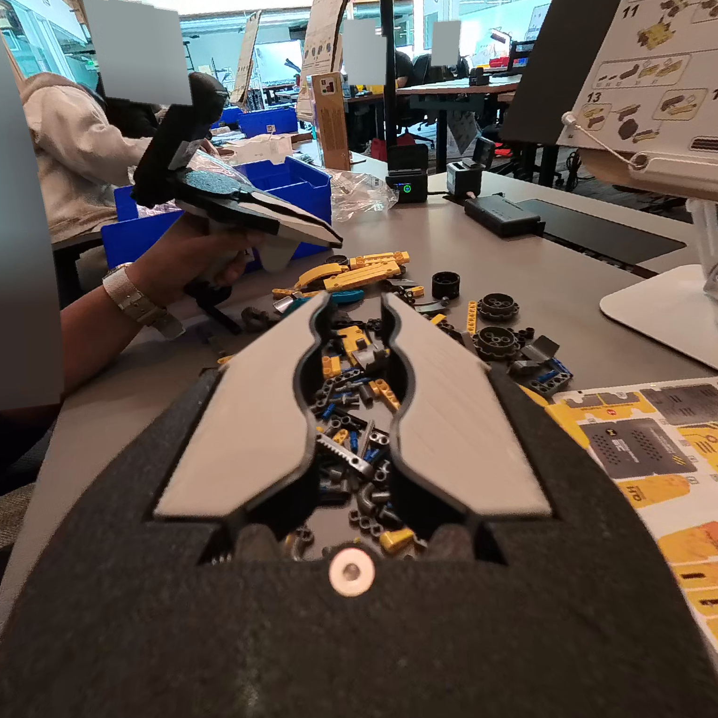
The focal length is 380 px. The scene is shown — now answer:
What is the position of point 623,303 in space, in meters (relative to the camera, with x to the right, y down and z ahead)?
(0.258, -0.056, 0.363)

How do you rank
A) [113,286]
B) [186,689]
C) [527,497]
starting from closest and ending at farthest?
[186,689], [527,497], [113,286]

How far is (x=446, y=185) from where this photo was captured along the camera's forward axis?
75.2 cm

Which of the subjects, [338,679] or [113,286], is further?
[113,286]

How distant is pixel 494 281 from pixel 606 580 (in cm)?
40.8

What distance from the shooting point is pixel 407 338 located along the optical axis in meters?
0.108

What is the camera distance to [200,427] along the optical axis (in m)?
0.081

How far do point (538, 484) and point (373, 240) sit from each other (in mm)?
536

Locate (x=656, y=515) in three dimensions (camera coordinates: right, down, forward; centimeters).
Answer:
(16.3, 8.4, 21.3)

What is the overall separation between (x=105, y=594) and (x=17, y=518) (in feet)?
4.888

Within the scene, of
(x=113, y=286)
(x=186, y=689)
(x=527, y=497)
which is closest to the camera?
(x=186, y=689)

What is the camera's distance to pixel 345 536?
22.3 cm

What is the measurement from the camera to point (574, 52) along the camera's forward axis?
311 mm

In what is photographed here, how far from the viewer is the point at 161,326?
38.6 cm

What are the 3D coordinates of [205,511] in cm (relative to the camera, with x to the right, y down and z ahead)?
(-2.6, 2.5, 6.6)

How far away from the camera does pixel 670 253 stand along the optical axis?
0.437m

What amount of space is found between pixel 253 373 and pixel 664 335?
366 mm

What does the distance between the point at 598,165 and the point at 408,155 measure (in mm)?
446

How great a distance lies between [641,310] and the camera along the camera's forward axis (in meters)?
0.350

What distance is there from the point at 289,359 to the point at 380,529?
15.7 cm

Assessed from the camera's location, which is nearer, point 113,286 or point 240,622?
point 240,622

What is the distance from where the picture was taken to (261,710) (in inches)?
1.72
